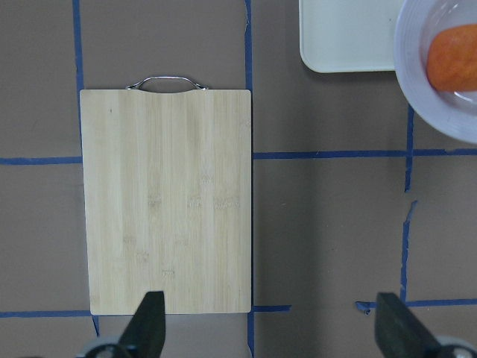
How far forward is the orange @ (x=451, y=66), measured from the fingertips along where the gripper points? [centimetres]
Along where the gripper points, the separation between its tips and the orange @ (x=451, y=66) is 20.4 cm.
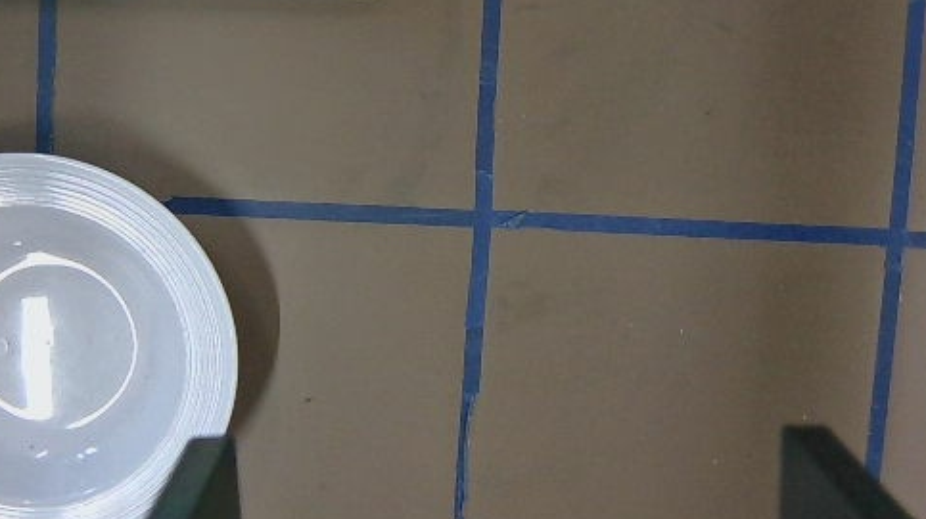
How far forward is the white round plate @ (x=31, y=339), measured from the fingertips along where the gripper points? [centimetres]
Along where the gripper points, the separation between its tips and the white round plate @ (x=31, y=339) is 33.2 cm.
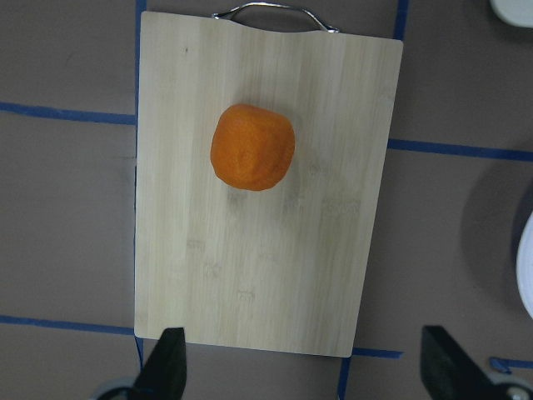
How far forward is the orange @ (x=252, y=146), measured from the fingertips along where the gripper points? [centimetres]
Along where the gripper points, the separation between its tips and the orange @ (x=252, y=146) is 16.1 cm.
